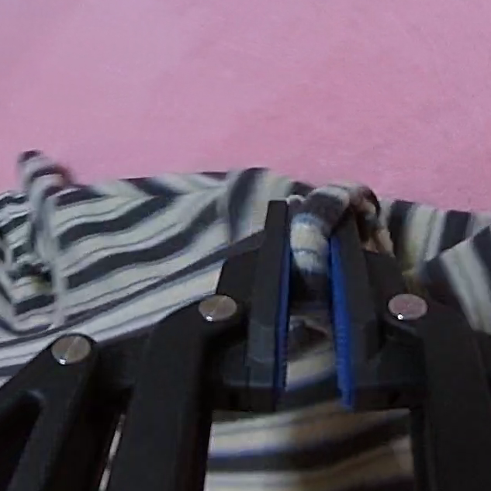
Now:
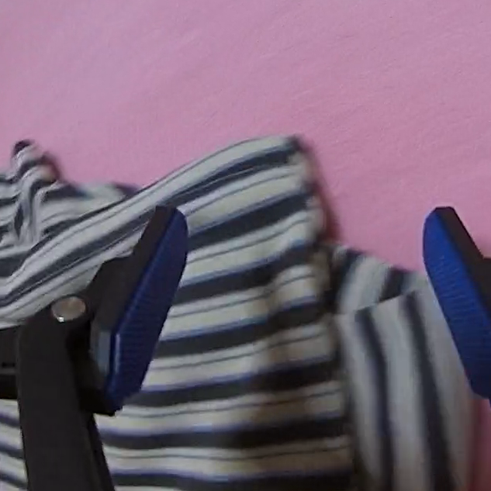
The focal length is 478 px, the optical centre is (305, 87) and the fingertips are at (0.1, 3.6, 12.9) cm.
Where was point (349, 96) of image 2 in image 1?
[373, 42]
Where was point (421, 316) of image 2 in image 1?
out of view
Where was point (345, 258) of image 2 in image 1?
[397, 212]
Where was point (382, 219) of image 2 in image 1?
[429, 163]
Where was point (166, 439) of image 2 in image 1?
[217, 464]
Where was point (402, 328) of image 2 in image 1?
[478, 272]
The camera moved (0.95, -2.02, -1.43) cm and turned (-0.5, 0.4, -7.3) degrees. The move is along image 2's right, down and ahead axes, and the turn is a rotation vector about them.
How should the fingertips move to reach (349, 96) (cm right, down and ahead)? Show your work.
Same point in image 1: (373, 42)
Lens distortion: small
With the camera's turn undone = (373, 42) rotated by (0.5, -0.4, 7.3) degrees = (375, 47)
Parallax in y = 47 − 96 = -49 px
Pixels from centre = 47 − 87 = -40 px
Depth = (focal length × move down − pixels from centre × move ahead) ÷ parallax = (478 × (-2.02) − (-40) × (-1.43)) ÷ (-49) = (-965.56 − 57.2) ÷ (-49) = -1022.76 ÷ (-49) = 20.9 cm
Right of the camera = (x − centre x) × depth ÷ focal length = (349 − 305) × 20.9 ÷ 478 = 1.9 cm
Down from the camera = (y − centre y) × depth ÷ focal length = (96 − 87) × 20.9 ÷ 478 = 0.4 cm
From the fingertips = (right, down, depth) − fingertips = (1.9, 0.4, 20.9) − (0.1, 3.6, 12.9) = (1.8, -3.2, 8.0) cm
If I closed now, would that point be between the fingertips? no
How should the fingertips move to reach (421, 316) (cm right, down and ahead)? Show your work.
Same point in image 1: out of view, so can't triangulate
Depth by eye ≈ 13.9 cm
Right of the camera ≈ 3.8 cm
Down from the camera ≈ 7.4 cm
From the fingertips = (right, down, depth) − fingertips = (3.8, 7.4, 13.9) − (0.1, 3.6, 12.9) = (3.7, 3.8, 1.0) cm
If I closed now, would that point be between the fingertips? no
